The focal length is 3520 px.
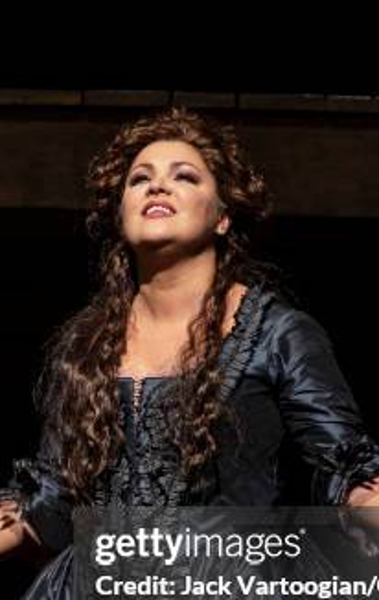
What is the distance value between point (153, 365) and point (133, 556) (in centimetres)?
43

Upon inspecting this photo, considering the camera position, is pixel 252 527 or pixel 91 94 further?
pixel 91 94

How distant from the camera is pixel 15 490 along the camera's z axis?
6.42 meters

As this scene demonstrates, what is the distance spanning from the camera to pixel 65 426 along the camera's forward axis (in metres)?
6.26

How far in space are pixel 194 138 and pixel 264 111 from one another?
1172 millimetres

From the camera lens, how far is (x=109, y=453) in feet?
20.2

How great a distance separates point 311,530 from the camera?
20.2 ft

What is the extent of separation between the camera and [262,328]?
625 cm

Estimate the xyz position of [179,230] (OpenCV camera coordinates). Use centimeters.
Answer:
(-2, -12, 633)

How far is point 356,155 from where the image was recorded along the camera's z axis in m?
7.74

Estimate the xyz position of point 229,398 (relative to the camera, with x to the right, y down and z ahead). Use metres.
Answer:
(0.07, 0.17, 6.12)

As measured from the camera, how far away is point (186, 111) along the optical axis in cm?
695

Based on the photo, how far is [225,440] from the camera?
6.15m

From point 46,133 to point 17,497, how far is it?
1.58m

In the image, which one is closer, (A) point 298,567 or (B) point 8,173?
(A) point 298,567

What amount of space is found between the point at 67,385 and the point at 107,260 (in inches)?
17.8

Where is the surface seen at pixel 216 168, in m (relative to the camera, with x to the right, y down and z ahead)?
(0.05, -0.25, 6.58)

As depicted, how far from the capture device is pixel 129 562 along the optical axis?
19.8 ft

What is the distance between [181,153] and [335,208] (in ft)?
4.12

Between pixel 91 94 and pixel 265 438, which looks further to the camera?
pixel 91 94

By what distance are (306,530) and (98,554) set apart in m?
0.37
